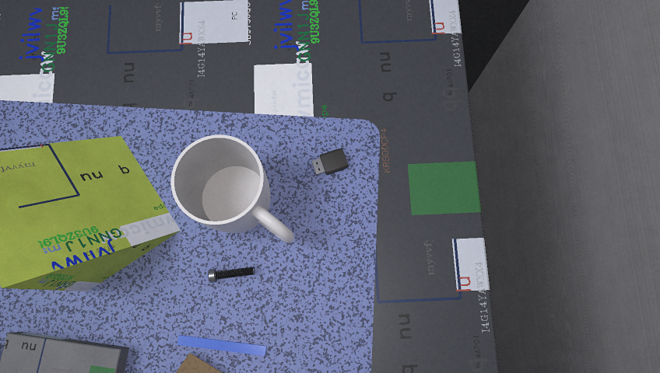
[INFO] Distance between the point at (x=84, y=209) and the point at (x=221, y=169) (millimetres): 122
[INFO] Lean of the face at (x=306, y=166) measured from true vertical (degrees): 90
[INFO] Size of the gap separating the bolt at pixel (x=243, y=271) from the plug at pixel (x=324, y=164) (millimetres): 102
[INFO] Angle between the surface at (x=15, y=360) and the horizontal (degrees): 0
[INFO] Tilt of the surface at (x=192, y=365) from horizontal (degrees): 24
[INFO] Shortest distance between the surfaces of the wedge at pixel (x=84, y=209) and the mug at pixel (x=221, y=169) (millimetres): 26
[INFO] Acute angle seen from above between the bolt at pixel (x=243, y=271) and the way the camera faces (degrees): 83
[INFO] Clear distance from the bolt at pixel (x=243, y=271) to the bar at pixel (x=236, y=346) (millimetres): 48
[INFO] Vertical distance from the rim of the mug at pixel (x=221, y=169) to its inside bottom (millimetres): 76
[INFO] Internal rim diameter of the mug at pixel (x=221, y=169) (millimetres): 67
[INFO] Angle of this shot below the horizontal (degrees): 77
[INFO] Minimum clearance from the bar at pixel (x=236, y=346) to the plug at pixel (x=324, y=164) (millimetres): 160
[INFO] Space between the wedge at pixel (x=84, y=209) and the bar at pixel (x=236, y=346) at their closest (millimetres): 80
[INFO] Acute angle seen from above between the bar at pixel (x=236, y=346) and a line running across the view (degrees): 7
